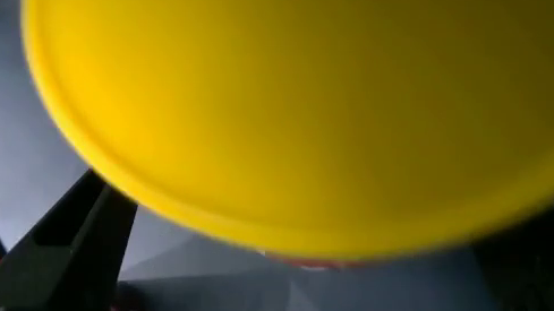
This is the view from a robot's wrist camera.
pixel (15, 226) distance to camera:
9.9 in
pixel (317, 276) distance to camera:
8.9 in
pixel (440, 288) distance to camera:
8.7 in
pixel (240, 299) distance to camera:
8.9 in
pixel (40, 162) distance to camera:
10.5 in
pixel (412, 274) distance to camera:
8.8 in
